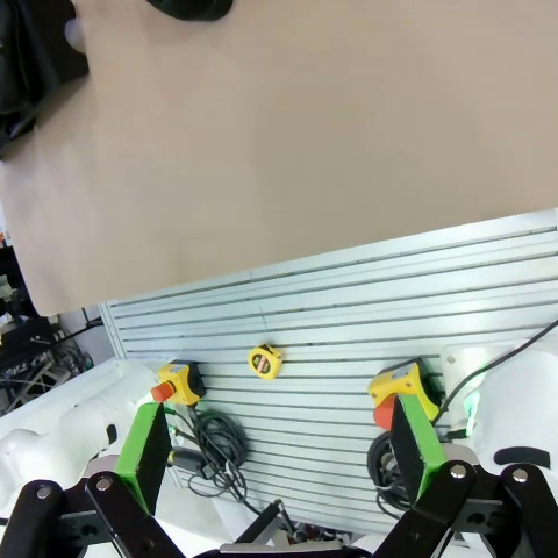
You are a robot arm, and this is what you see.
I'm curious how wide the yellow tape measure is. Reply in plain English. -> It measures about 6.0 cm.
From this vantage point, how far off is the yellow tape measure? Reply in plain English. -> The yellow tape measure sits about 71.8 cm away.
